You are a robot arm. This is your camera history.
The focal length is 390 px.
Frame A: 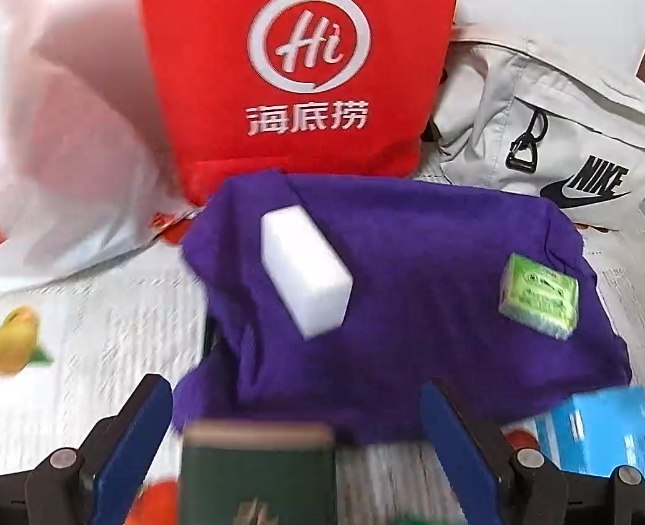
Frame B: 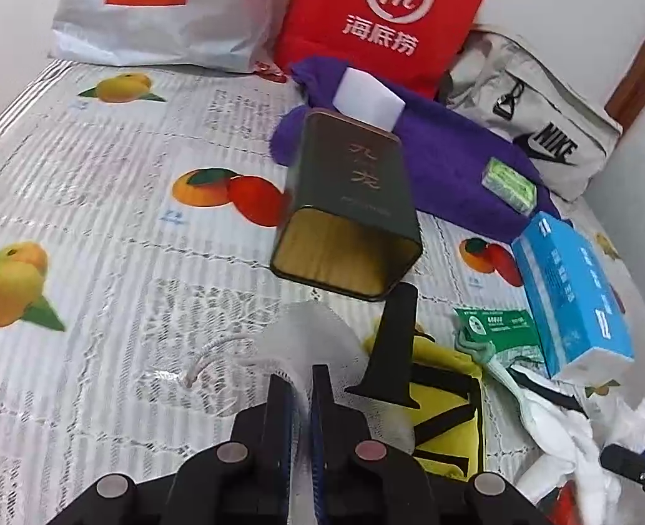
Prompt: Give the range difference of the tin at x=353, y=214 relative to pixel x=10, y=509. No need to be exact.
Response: 4 in

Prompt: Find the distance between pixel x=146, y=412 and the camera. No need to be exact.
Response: 6 in

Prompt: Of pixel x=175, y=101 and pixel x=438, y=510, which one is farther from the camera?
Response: pixel x=175, y=101

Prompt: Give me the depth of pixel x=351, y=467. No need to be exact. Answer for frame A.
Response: 9 in

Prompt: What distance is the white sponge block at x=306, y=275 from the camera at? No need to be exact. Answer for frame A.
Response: 9 in

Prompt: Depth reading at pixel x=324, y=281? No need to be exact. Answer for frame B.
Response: 10 in

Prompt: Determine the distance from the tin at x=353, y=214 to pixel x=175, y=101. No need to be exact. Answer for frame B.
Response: 9 in

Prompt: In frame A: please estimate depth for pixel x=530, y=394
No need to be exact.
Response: 10 in

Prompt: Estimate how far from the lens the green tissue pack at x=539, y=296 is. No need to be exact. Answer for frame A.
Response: 11 in

